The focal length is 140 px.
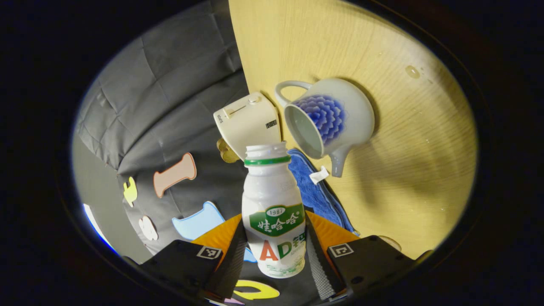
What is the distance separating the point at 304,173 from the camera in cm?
33.2

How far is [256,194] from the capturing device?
0.315ft

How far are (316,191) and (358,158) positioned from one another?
0.171 meters

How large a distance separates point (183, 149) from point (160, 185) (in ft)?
0.847

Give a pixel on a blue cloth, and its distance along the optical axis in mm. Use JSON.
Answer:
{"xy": [316, 191], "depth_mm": 299}

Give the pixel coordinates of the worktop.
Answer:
(408, 140)

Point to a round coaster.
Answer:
(391,242)

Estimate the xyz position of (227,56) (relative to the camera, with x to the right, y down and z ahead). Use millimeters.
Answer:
(-210, -525, 442)

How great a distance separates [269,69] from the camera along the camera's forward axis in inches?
8.98

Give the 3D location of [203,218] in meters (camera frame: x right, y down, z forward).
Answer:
(-0.274, 0.284, 0.440)

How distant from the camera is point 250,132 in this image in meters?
0.347

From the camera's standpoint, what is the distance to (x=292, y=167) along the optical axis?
1.219 feet

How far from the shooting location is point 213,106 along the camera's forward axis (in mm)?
574

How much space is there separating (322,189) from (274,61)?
31.6cm

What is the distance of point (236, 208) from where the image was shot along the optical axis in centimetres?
46.5

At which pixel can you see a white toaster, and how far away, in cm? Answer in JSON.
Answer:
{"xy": [249, 121], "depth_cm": 33.2}

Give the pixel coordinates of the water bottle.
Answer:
(273, 212)

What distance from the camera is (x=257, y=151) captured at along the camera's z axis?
0.322 feet

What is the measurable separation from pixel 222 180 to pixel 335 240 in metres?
0.494

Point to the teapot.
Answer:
[329, 117]

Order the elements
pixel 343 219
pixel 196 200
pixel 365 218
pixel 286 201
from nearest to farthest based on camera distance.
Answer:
pixel 286 201 < pixel 365 218 < pixel 343 219 < pixel 196 200

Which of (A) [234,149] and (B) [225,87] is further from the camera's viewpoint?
(B) [225,87]

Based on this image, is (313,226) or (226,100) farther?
(226,100)
